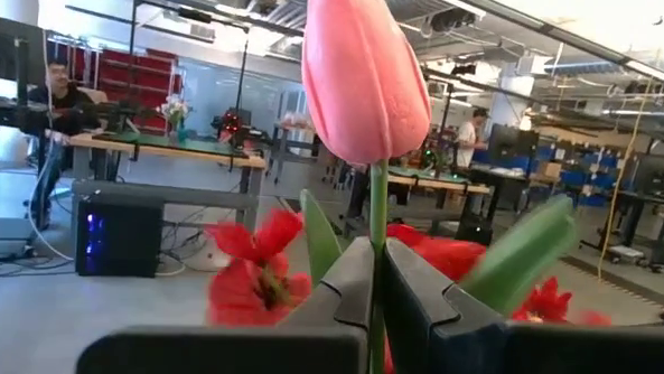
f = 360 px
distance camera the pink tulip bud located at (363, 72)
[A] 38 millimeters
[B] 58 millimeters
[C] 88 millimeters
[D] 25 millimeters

[C]

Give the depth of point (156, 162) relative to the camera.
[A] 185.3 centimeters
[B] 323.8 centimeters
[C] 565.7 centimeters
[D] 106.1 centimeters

[B]

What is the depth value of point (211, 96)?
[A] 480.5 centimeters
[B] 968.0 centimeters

[A]

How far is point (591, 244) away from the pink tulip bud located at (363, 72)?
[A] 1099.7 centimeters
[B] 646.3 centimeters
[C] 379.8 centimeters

[B]

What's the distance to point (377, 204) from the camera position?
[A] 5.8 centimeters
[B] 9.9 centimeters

[B]

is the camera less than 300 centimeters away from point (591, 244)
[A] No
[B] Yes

[A]

